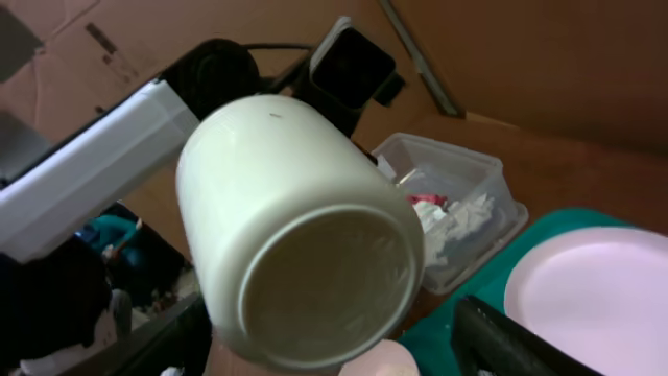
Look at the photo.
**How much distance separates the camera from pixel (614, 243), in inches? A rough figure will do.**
15 in

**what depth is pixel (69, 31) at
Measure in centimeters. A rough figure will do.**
69 cm

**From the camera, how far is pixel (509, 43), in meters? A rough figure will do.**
0.52 m

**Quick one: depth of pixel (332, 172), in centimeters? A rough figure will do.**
8 cm

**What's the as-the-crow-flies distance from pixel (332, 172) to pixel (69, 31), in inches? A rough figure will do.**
34 in

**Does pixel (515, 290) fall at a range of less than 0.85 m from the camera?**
yes

